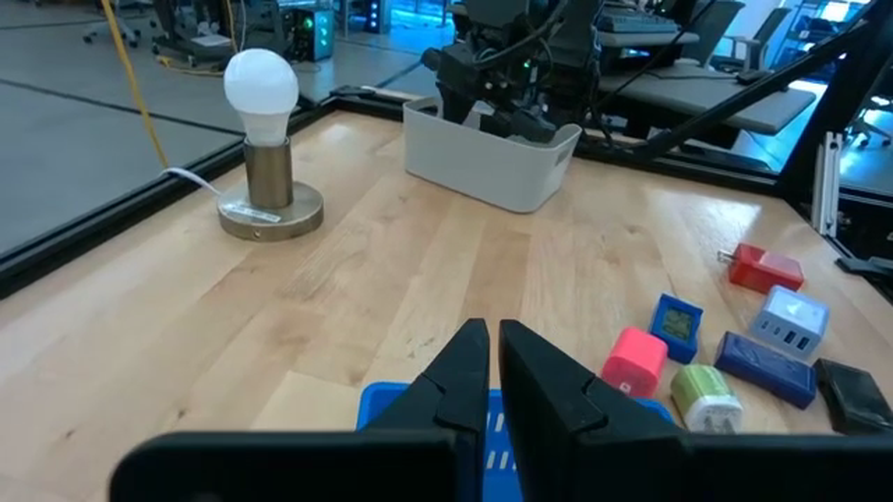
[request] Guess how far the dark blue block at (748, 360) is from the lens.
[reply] It's roughly 33.3 cm from the lens.
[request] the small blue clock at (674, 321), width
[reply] The small blue clock at (674, 321): about 3.6 cm.
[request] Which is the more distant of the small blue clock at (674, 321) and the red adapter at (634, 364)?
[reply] Farther: the small blue clock
